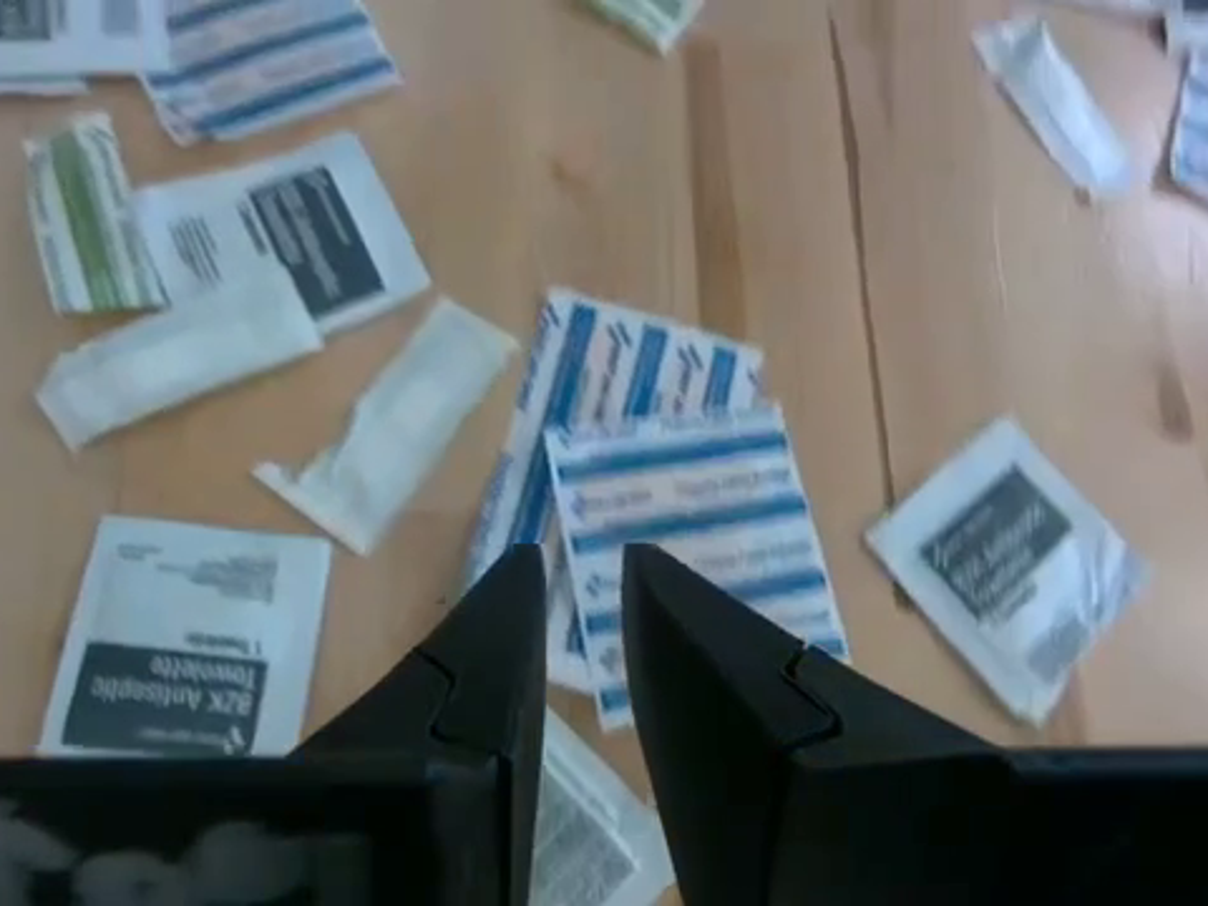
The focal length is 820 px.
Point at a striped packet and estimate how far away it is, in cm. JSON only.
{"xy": [278, 59], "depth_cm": 20.7}
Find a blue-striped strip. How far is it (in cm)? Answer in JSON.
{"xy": [781, 507], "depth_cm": 18.9}
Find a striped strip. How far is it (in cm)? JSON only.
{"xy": [534, 507], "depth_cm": 18.3}
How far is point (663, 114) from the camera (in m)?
0.216
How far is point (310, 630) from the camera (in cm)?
17.1
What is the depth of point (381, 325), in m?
0.191
